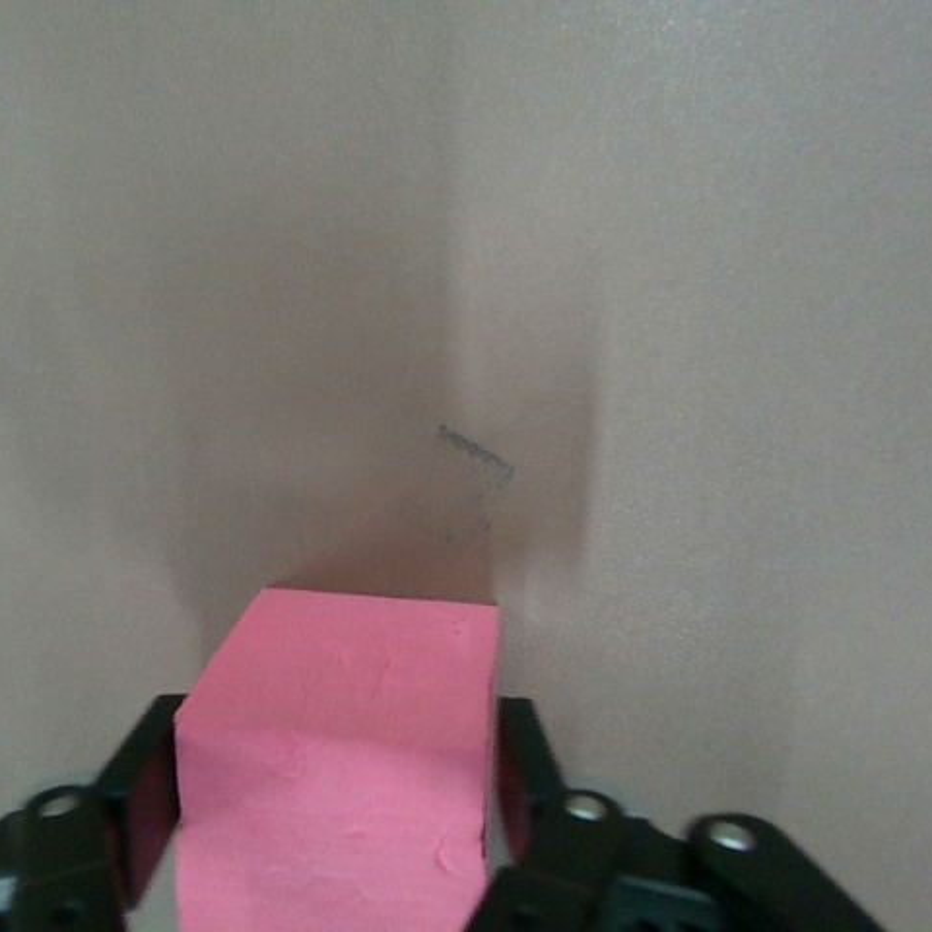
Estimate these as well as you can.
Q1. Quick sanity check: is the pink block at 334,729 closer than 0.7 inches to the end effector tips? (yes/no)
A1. no

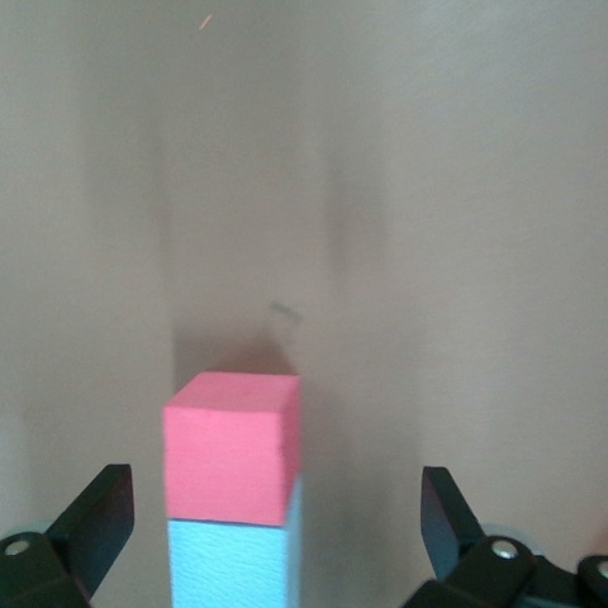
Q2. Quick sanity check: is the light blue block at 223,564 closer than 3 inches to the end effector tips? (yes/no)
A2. no

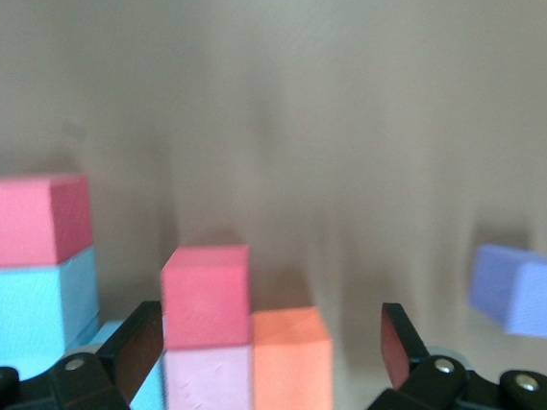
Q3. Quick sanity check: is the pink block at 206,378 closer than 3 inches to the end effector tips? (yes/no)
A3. no

